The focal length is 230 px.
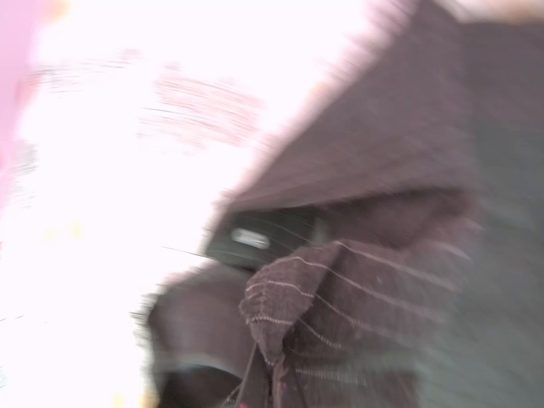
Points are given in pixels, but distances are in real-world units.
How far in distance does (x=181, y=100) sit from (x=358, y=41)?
0.518ft

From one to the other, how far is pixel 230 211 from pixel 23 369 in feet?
0.93

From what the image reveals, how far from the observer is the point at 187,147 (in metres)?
0.21

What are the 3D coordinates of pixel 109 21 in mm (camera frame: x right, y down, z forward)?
(-168, -176, 243)

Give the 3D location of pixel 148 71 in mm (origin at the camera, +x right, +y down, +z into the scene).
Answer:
(-120, -120, 227)

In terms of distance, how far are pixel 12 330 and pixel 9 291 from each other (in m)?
0.04

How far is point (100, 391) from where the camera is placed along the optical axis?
0.696 ft

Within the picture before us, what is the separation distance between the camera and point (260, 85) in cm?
19.9

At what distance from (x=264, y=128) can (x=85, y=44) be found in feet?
0.73

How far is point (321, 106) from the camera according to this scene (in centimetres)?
18.5

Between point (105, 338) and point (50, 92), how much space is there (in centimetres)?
25.3

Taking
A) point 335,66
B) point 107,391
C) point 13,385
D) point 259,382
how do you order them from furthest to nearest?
point 13,385 → point 107,391 → point 335,66 → point 259,382

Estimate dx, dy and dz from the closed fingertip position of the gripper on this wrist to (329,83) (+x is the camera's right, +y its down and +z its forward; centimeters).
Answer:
(4.7, -14.3, 9.3)

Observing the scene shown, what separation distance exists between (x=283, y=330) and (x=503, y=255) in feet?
0.45

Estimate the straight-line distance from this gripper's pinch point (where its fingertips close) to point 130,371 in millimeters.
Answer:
195

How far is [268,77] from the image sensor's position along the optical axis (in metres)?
0.20

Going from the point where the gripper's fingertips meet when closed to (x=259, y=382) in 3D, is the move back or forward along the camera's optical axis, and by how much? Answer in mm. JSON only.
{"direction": "back", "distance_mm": 27}

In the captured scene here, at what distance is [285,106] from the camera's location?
0.630ft

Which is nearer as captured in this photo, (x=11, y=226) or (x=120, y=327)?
(x=120, y=327)

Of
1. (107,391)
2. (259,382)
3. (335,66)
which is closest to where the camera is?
(259,382)

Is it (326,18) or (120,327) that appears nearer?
(326,18)

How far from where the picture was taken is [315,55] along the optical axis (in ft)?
0.62

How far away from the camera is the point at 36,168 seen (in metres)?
0.25

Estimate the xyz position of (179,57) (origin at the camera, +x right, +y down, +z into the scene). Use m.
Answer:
(-0.087, -0.129, 0.220)

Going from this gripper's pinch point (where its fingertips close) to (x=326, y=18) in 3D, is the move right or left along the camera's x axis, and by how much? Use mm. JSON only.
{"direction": "right", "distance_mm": 45}

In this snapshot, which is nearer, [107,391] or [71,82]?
[107,391]

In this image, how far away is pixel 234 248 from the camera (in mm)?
189
